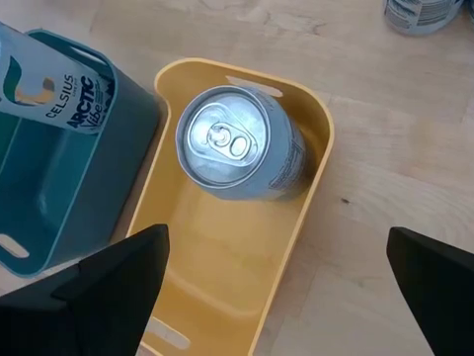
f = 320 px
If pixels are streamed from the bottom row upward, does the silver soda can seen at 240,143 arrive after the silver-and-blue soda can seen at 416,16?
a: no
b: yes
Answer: a: no
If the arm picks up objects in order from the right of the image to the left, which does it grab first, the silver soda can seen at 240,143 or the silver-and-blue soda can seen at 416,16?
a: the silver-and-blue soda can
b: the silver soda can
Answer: a: the silver-and-blue soda can
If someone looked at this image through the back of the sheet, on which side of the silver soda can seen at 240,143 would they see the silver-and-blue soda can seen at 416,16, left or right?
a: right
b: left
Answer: b: left
